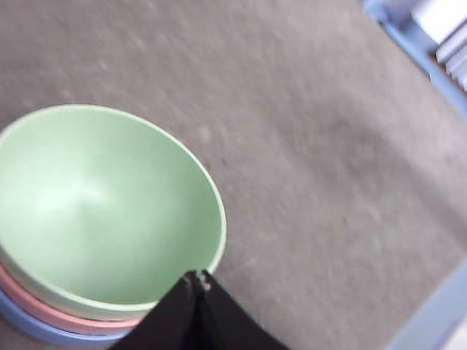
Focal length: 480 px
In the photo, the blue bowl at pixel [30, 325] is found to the left of the gripper.
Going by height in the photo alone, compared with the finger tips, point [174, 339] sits lower.
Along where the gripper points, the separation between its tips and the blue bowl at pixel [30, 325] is 12.4 centimeters.
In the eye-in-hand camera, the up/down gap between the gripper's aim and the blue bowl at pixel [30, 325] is 10.3 centimeters down.
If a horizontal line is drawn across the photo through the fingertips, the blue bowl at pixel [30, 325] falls below it.
